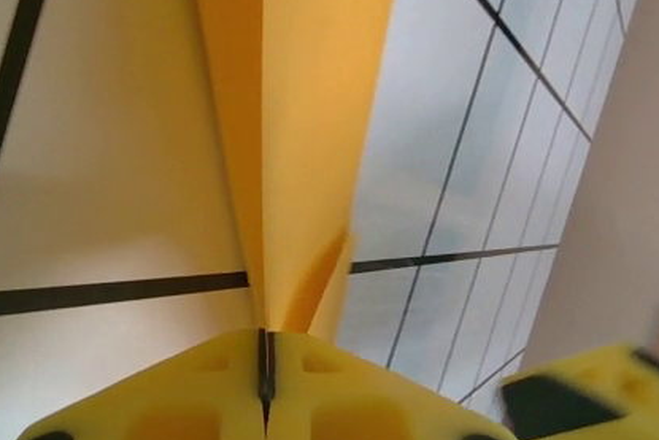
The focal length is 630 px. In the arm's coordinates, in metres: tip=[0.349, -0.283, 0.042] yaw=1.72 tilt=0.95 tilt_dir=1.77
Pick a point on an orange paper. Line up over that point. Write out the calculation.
Orange paper: at (292, 19)
Spot straight below the gripper: (118, 284)
Gap right in the image ~ 0.043 m
Gap up in the image ~ 0.040 m
Image right, in the arm's axes = (cos(yaw), sin(yaw)) = (cos(1.72), sin(1.72)) = (-0.149, 0.989)
Image up, in the arm's axes = (-sin(yaw), cos(yaw)) = (-0.989, -0.149)
Move = gap right * image right + gap up * image up = 0.043 * (-0.149, 0.989) + 0.040 * (-0.989, -0.149) = (-0.046, 0.037) m
New position = tip + move = (0.349, -0.283) + (-0.046, 0.037) = (0.303, -0.246) m
Distance to move = sqrt((-0.046)**2 + 0.037**2) = 0.059 m
Lined up before moving (within 0.02 m)? 0.059 >= 0.02, so no
